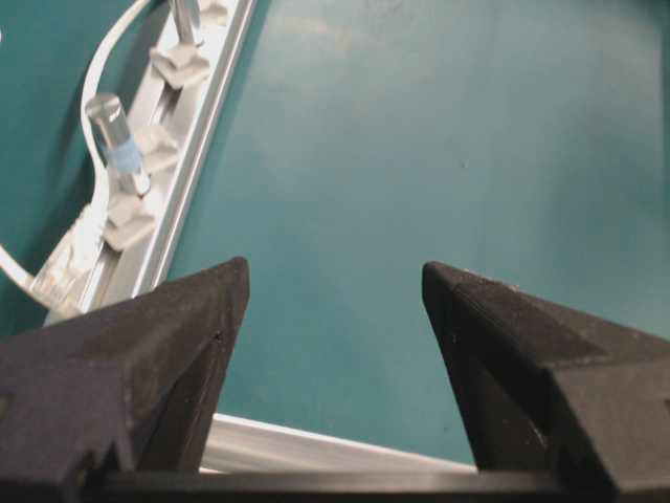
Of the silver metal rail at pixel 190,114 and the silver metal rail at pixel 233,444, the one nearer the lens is the silver metal rail at pixel 233,444.
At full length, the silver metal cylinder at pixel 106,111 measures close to eighteen millimetres.
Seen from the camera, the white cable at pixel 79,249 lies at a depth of two hundred forty millimetres.
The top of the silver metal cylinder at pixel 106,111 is eighty-four millimetres above the tabletop.
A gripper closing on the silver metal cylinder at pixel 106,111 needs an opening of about eleven millimetres.
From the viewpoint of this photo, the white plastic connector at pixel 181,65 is two hundred eighty-seven millimetres away.
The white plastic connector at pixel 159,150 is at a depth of two hundred seventy millimetres.
